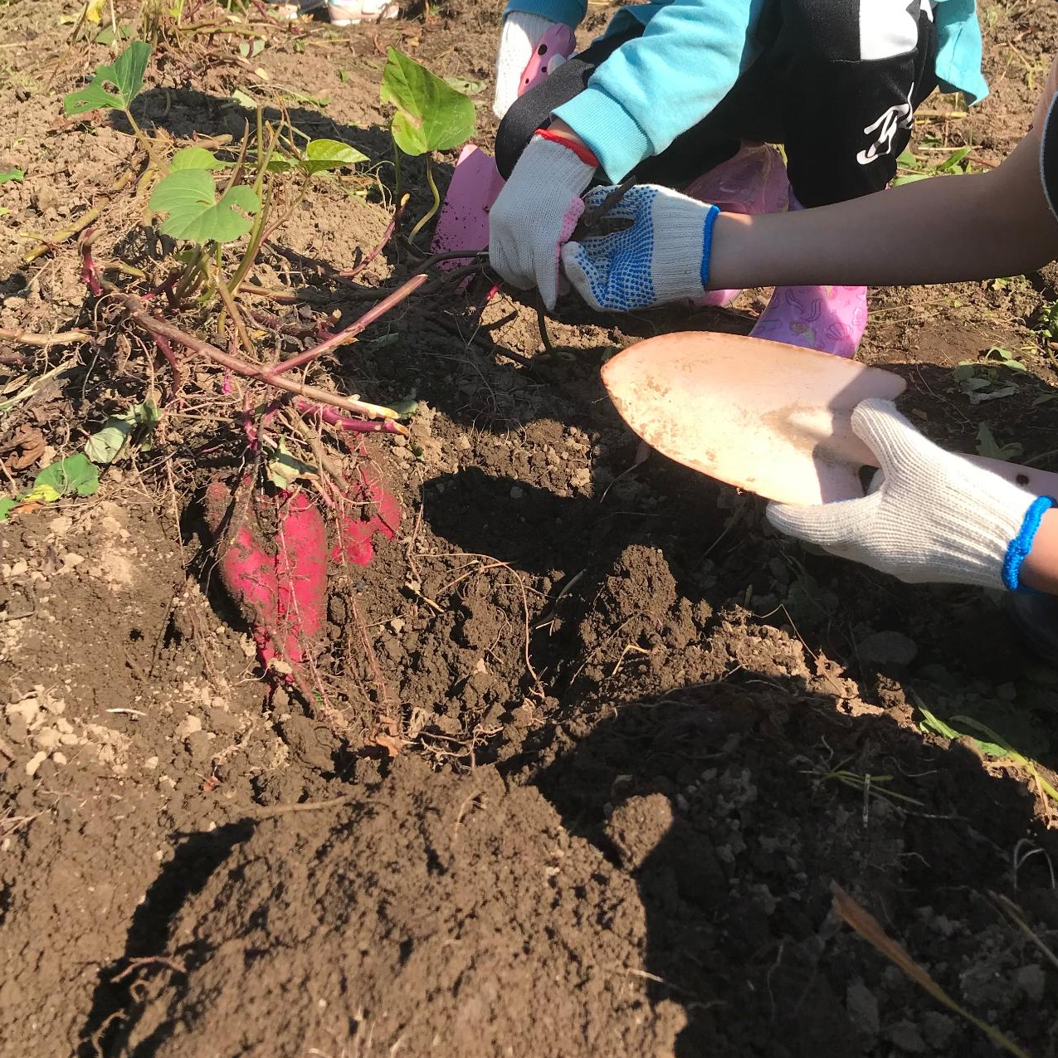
Could you estimate how far the pink plastic trowel at 782,421 is from the camera? Maybe 1.00 metres.
How much distance separates the camera from the glove with blue cuff at 921,513? Somewhere near 0.86 metres.
If I'm looking through this camera, how far away is the pink rubber boot at 815,315? Depth: 1.11 metres.
Tell me how far into the scene the pink sweet potato in soil at 300,571 sits, measured from the camera. Close to 0.97 metres.
